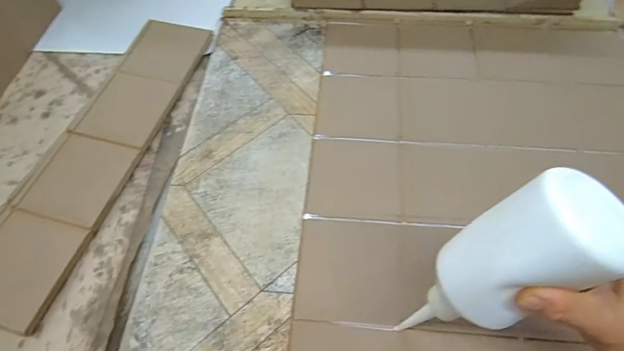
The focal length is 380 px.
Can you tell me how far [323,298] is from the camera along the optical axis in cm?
39.6

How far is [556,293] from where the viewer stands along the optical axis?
0.240 meters

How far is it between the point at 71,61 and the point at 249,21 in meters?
0.284

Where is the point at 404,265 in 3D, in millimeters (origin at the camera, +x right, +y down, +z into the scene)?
(97, 93, 401)

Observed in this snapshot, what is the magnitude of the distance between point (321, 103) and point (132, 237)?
28.5 cm

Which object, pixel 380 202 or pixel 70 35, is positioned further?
pixel 70 35

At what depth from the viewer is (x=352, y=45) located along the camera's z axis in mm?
593

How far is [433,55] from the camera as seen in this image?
0.544 metres

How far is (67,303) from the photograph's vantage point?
0.421 m

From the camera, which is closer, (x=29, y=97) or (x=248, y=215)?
(x=248, y=215)

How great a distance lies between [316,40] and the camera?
1.873 feet

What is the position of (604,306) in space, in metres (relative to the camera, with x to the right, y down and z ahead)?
(0.186, 0.083, 0.244)

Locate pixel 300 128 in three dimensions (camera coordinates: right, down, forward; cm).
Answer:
(-1.5, -6.2, 49.8)

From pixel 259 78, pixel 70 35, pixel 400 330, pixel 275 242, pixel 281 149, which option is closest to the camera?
pixel 400 330

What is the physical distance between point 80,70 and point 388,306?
55.2cm

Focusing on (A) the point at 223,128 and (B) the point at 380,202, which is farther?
(A) the point at 223,128

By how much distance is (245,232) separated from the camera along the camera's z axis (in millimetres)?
434

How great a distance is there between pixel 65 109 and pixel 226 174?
27.5cm

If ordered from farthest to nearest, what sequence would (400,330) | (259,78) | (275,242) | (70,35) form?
(70,35), (259,78), (275,242), (400,330)

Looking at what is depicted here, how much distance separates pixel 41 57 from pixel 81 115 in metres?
0.177

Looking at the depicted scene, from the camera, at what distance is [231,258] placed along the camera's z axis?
42.0cm

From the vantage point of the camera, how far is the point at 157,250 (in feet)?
1.419

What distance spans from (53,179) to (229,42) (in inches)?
11.68
